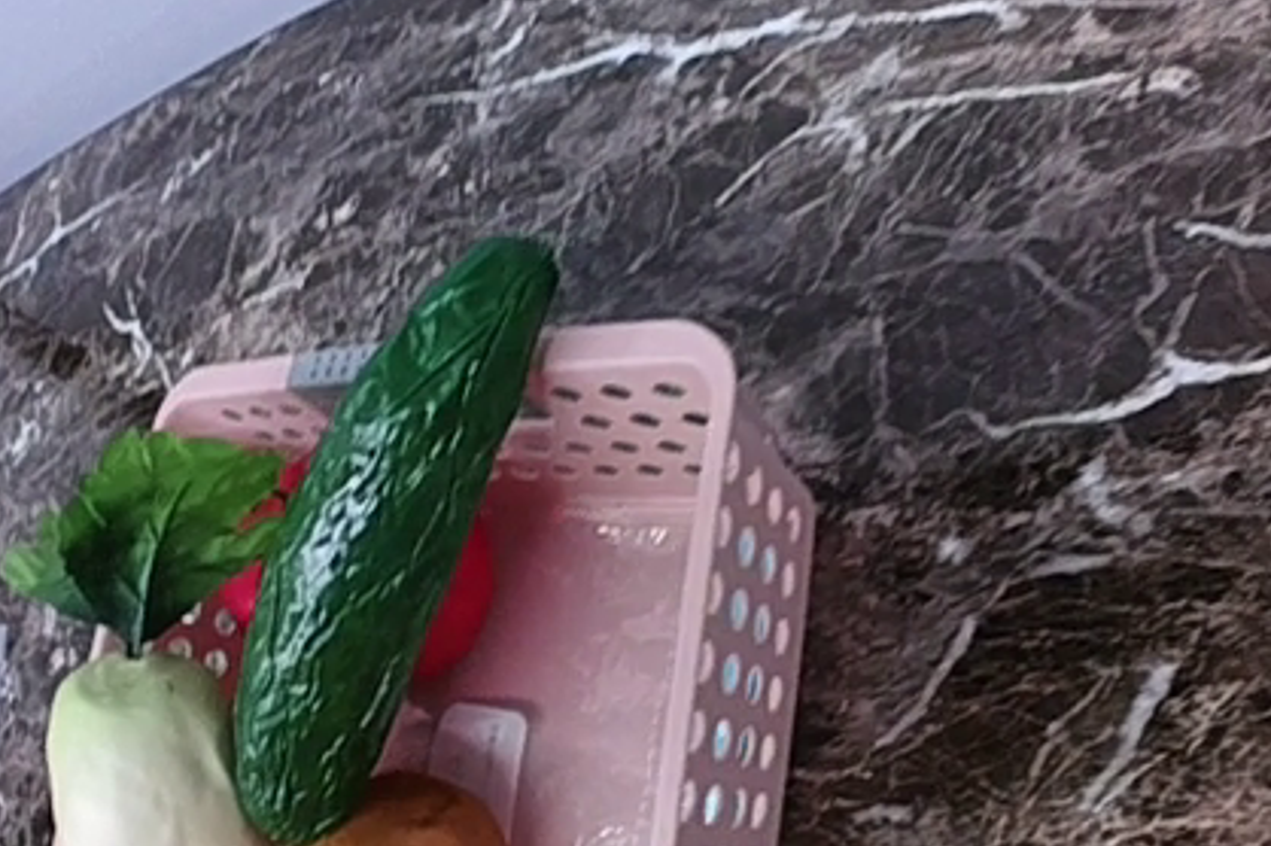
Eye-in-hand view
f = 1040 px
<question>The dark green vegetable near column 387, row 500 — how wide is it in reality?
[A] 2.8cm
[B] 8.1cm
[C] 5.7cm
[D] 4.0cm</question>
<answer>D</answer>
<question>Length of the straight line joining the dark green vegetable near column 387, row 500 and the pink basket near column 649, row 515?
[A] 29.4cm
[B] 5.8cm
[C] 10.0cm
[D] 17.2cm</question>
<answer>C</answer>
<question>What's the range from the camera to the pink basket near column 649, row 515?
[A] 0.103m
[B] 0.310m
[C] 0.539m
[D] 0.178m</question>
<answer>B</answer>
